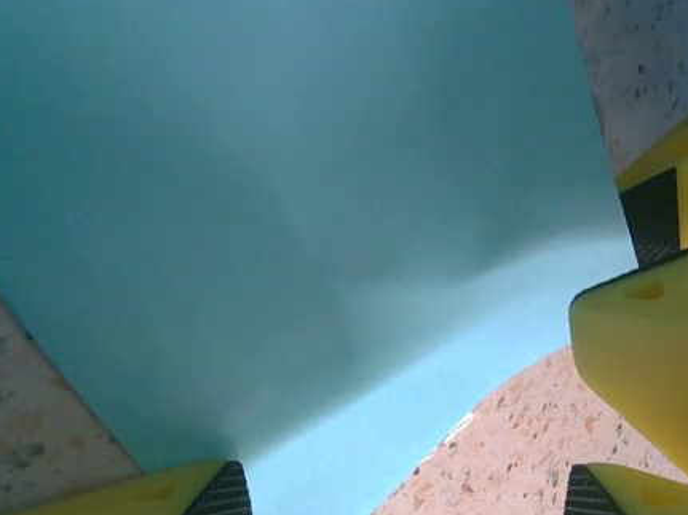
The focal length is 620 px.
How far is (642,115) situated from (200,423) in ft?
0.376

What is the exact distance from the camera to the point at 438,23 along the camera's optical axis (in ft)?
0.318

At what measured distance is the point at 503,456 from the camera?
0.136m

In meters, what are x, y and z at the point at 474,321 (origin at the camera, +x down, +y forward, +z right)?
(0.012, 0.119, 0.026)

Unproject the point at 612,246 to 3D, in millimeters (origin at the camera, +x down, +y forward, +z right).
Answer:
(-2, 129, 58)

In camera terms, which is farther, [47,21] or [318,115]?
[318,115]

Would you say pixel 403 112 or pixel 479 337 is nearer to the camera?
pixel 403 112

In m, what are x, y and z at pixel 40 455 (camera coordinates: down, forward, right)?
(0.024, 0.078, -0.037)

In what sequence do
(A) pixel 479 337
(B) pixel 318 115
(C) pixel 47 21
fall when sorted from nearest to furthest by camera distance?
(C) pixel 47 21 < (B) pixel 318 115 < (A) pixel 479 337

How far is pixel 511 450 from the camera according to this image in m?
0.137

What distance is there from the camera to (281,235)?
0.090m

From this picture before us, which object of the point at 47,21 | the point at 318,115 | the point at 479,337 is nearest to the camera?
the point at 47,21

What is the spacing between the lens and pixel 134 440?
84mm

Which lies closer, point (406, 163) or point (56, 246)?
point (56, 246)

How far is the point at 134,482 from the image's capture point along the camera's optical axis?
8.2 centimetres

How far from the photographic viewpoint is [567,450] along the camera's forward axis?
5.98 inches

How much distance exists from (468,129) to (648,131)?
6.0 centimetres

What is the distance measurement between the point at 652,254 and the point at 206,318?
3.44 inches

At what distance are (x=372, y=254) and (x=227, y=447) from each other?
3.7 cm

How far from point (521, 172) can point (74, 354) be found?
8.2 centimetres

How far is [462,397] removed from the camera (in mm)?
122

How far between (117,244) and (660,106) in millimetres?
124

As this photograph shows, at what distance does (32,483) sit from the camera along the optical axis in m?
0.078
